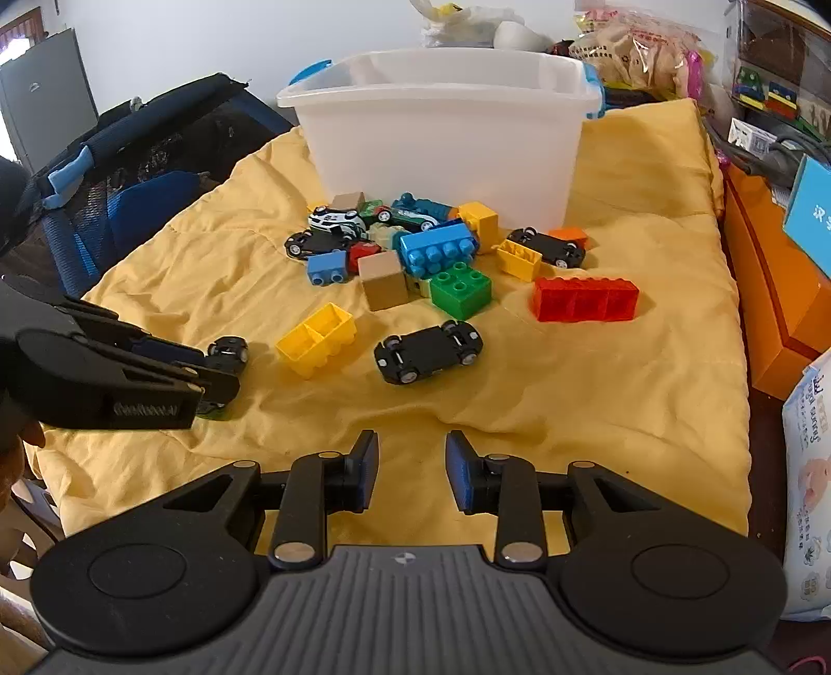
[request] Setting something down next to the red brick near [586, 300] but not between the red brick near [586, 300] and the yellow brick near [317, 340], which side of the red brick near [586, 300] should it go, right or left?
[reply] right
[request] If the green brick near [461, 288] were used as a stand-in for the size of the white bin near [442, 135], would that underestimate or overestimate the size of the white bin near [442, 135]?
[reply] underestimate
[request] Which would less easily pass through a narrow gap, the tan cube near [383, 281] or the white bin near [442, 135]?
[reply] the white bin
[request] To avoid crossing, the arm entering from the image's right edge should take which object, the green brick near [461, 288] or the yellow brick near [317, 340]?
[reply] the green brick
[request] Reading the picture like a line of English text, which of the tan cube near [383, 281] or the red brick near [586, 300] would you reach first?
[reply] the tan cube
